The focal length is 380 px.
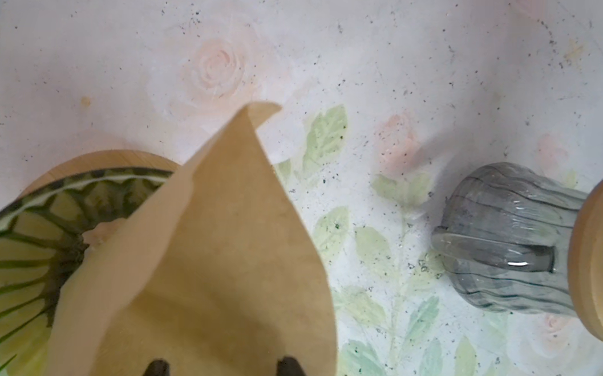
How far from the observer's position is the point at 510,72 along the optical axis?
0.363m

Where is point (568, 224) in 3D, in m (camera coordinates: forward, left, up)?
(0.265, -0.153, -0.019)

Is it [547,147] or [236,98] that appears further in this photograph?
[547,147]

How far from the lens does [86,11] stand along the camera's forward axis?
21.3 centimetres

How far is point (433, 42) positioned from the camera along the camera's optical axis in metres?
0.327

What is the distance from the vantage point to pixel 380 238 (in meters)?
0.318

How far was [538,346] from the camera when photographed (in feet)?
1.314

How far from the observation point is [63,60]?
209 mm

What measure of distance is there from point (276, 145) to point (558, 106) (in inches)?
10.59

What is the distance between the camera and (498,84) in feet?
1.176

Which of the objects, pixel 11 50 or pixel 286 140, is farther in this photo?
pixel 286 140

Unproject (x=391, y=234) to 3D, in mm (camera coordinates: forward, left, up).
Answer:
(323, -66, -33)

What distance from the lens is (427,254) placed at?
0.339 meters

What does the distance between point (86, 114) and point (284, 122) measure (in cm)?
13.4

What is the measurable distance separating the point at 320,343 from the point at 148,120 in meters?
0.182

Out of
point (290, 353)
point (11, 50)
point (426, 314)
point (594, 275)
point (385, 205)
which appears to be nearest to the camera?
point (290, 353)

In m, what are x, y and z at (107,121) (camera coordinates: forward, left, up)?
(0.223, 0.123, 0.040)

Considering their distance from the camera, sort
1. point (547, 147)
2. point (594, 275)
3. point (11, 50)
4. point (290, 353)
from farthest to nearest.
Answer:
point (547, 147), point (594, 275), point (11, 50), point (290, 353)

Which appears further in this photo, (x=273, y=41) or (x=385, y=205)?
(x=385, y=205)

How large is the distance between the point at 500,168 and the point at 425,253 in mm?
82

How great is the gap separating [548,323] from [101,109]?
1.372ft

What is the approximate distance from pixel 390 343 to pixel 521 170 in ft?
0.524

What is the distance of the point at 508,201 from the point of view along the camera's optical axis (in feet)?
0.973
